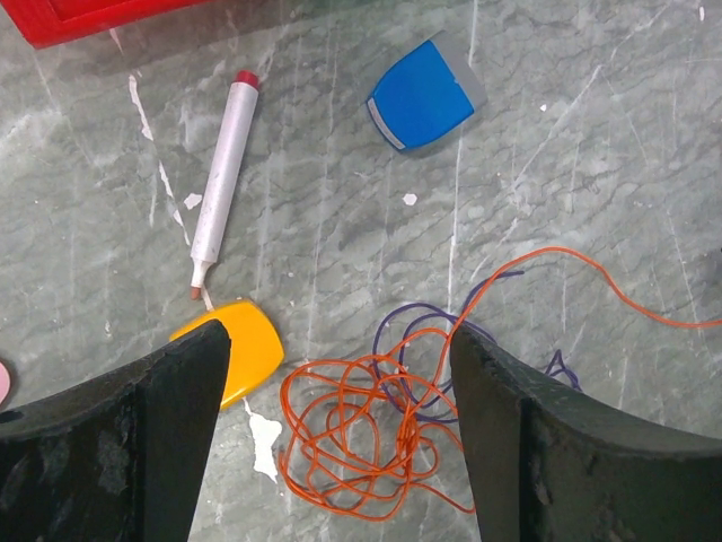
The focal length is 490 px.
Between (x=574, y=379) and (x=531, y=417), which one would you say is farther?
(x=574, y=379)

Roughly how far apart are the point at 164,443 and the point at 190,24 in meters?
0.207

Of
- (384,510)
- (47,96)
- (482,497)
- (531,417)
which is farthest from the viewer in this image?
(384,510)

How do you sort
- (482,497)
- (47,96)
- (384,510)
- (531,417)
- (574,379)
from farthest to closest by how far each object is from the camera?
(574,379) > (384,510) > (47,96) > (482,497) > (531,417)

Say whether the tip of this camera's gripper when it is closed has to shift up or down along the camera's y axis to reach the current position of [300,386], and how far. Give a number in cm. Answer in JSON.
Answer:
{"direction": "down", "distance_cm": 4.3}

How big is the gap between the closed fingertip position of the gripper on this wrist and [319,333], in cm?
11.2

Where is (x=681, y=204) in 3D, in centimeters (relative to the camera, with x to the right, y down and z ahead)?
(20.7, -4.3, 31.3)

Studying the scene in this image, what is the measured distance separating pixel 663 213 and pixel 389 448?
22.6 centimetres

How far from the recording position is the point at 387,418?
0.273 m

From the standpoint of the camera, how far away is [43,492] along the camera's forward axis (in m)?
0.061

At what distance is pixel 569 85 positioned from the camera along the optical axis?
0.938 feet

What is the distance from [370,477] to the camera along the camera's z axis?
27.2 centimetres

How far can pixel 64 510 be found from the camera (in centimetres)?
6.6

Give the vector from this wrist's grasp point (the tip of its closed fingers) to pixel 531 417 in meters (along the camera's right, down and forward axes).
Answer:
(0.036, 0.006, -0.067)

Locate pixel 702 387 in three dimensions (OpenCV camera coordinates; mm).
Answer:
(232, 79, 329)

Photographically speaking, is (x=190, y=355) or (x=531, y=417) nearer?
(x=531, y=417)

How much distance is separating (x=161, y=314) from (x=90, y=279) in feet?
0.119

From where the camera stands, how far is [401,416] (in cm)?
27.5

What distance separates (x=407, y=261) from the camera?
26.8cm

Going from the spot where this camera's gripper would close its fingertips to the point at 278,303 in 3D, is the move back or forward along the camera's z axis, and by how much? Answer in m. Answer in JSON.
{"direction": "forward", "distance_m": 0.103}

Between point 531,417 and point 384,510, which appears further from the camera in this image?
point 384,510

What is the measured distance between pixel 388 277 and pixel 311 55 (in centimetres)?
12.1

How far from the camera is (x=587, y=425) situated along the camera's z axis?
7.4 centimetres

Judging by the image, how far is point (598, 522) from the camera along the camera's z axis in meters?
0.060

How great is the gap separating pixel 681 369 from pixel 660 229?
0.315 ft

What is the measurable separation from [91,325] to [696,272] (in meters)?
0.362

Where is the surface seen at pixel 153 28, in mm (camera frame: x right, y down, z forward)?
(-98, -114, 228)
